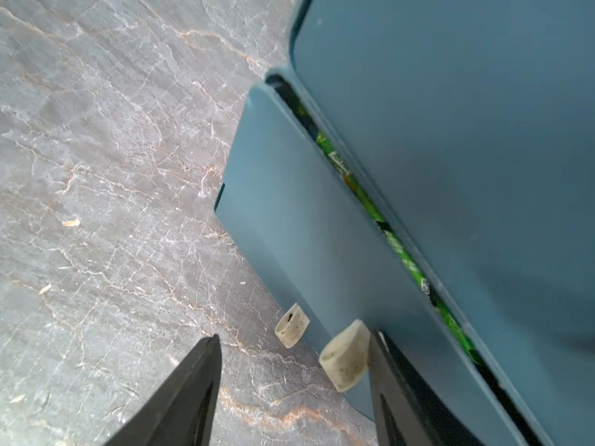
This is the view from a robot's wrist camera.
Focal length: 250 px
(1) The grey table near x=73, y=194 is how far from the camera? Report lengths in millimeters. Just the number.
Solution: 167
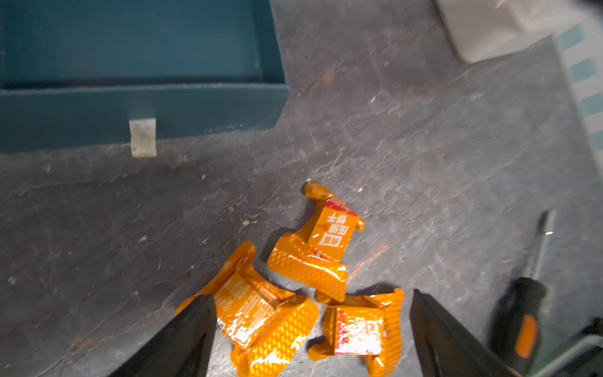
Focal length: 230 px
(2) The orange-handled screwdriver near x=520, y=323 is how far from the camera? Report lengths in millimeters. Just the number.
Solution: 230
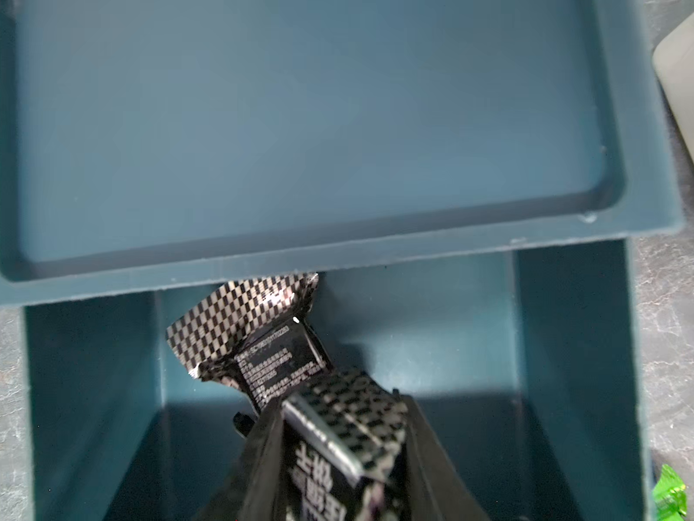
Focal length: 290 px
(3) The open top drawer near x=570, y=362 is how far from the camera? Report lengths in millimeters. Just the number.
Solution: 107
